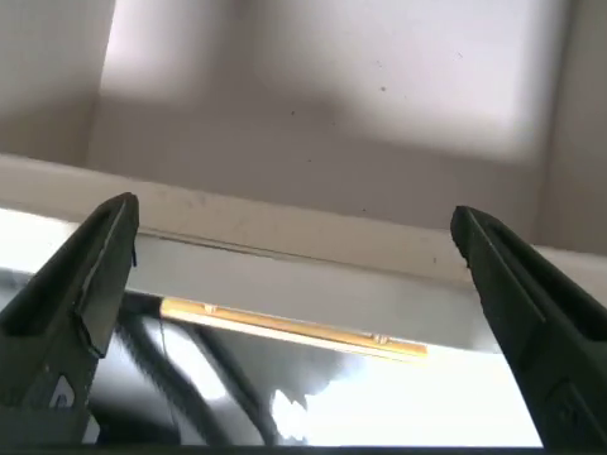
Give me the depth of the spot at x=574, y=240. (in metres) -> 0.265 m
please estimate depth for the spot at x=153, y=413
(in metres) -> 0.291 m
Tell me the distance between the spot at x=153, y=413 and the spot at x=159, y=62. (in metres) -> 0.257 m
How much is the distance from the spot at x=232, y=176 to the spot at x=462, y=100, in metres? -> 0.173 m
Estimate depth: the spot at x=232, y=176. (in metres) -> 0.299 m
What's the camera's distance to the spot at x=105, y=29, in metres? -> 0.287 m
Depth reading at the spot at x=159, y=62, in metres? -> 0.297 m
